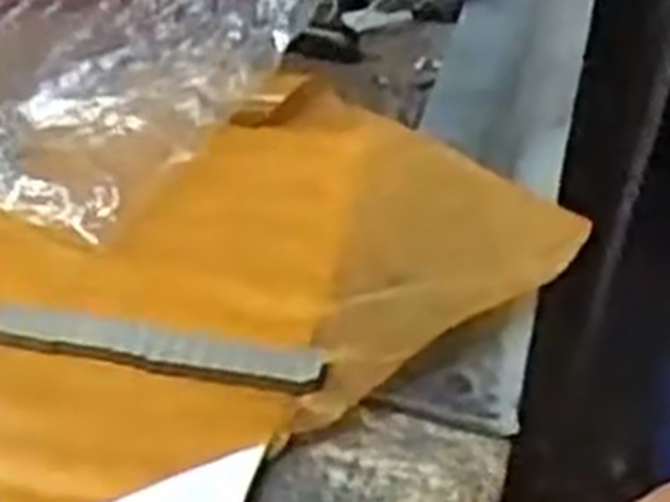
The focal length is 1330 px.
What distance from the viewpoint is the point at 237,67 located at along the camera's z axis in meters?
0.47

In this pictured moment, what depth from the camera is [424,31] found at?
0.57 metres

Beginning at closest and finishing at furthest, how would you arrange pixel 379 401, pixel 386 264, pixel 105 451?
pixel 105 451 < pixel 379 401 < pixel 386 264

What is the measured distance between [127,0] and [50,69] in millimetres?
39

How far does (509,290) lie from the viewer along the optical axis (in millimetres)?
391

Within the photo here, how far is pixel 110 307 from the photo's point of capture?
1.279 feet

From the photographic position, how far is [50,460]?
1.094 ft

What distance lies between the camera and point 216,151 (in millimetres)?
452

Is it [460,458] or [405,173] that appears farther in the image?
[405,173]

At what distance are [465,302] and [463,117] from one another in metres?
0.13

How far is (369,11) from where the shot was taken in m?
0.56

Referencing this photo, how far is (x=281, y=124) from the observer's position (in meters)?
0.48

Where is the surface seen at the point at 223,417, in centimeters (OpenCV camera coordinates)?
(-2.9, 4.4, 35.0)

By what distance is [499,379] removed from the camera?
1.237 ft

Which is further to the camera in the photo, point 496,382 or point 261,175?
point 261,175

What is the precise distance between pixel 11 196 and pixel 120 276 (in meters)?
0.06

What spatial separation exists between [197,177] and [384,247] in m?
0.07

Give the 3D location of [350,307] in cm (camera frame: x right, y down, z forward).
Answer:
(0.4, 1.7, 39.6)

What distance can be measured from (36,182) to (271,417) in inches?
5.10

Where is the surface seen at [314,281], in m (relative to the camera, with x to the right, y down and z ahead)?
(-0.007, 0.009, 0.409)

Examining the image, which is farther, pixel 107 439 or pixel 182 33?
pixel 182 33

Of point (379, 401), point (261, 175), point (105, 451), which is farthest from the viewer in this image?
point (261, 175)

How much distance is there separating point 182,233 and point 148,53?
0.282ft
